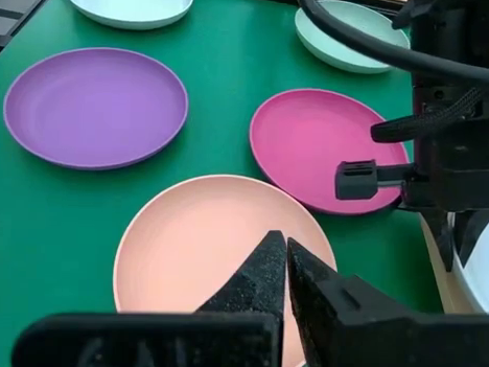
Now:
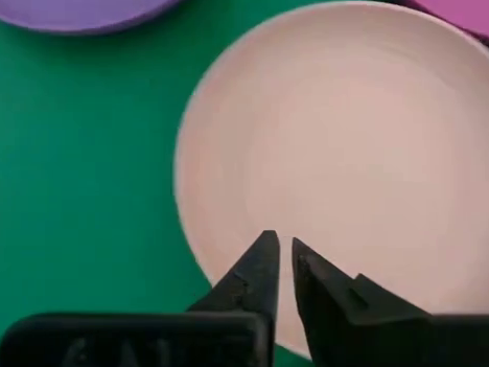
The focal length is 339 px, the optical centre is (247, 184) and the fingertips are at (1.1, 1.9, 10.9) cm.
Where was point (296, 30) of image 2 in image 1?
[204, 186]
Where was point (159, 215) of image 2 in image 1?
[99, 287]
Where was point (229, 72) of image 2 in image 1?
[162, 204]
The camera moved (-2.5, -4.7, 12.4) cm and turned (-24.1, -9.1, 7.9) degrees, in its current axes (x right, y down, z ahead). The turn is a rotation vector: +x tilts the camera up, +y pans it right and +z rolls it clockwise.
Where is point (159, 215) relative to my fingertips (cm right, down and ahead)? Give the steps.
Match in image 1: (99, 287)
Lens distortion: small
Corrected for the turn = (99, 287) rotated by (24.1, 9.1, -7.9) degrees = (169, 154)
Disparity in y = 154 - 215 = -61 px
Pixels from centre = 154 - 184 = -30 px
Depth = (focal length * move down - pixels from centre * move ahead) / disparity = (339 * (-4.7) - (-30) * 12.4) / (-61) = (-1593.3 - (-372)) / (-61) = -1221.3 / (-61) = 20.0 cm
Right of the camera = (x - centre x) * depth / focal length = (159 - 247) * 20.0 / 339 = -5.2 cm
Down from the camera = (y - centre y) * depth / focal length = (215 - 184) * 20.0 / 339 = 1.8 cm
Offset = (right, down, depth) - fingertips = (-5.2, 1.8, 20.0) - (1.1, 1.9, 10.9) = (-6.3, -0.1, 9.1) cm
Between the fingers? no
